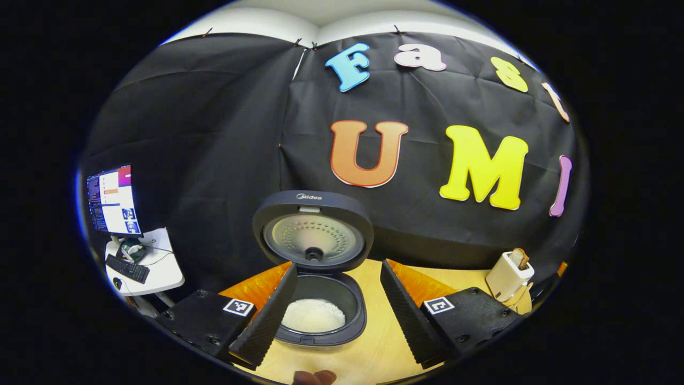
How far does the camera sit from the spot at pixel (378, 298)? Report lengths in cm. Digits only. 42.1
How far does the camera sit from the spot at pixel (353, 303)? Report lengths in cm. Digits only. 29.3
How far does the camera sit from the spot at pixel (340, 247)? Report lengths in cm. Digits only. 33.5
How far does the camera sit from the spot at pixel (404, 100)? Report lengths in cm. Digits only. 52.8
